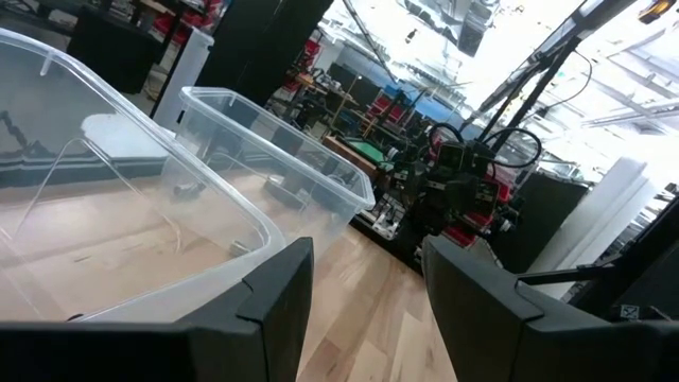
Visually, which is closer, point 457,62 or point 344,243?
point 344,243

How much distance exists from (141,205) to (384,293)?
0.384 m

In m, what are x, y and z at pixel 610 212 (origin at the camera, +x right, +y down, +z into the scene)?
(2.598, 0.185, 3.287)

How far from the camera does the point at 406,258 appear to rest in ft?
2.482

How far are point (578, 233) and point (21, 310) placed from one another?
410.8cm

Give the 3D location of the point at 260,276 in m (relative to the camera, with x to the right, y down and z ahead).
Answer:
(-0.018, 0.018, 0.075)

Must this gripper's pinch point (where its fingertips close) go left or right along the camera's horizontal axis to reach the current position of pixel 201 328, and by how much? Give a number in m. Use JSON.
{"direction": "left", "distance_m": 0.024}

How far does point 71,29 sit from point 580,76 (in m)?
5.207

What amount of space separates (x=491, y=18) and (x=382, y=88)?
1609mm

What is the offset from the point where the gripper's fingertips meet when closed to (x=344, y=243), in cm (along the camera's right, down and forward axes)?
(-0.6, 7.7, 55.3)

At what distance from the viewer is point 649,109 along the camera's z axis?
3744 mm

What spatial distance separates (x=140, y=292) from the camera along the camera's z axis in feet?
1.002

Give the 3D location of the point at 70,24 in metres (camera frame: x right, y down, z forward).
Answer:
(-2.287, -1.421, 2.864)

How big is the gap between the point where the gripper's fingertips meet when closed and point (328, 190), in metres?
0.277

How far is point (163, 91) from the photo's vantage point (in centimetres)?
229.2

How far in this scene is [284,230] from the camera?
41.8 cm

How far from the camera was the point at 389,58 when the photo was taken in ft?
16.289

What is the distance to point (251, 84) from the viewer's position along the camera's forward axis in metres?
2.725

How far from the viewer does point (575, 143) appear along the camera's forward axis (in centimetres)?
444.4

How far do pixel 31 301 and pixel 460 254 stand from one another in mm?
307

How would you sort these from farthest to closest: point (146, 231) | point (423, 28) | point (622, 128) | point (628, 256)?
point (423, 28) → point (622, 128) → point (628, 256) → point (146, 231)

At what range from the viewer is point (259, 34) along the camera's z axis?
247.4 centimetres

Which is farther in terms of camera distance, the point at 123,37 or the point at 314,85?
the point at 314,85

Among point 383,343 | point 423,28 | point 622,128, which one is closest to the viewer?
point 383,343

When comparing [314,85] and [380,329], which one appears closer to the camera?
[380,329]

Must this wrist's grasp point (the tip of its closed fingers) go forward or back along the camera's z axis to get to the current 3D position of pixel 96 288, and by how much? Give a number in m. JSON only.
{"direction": "forward", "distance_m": 0.175}

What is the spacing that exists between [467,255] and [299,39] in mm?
2996
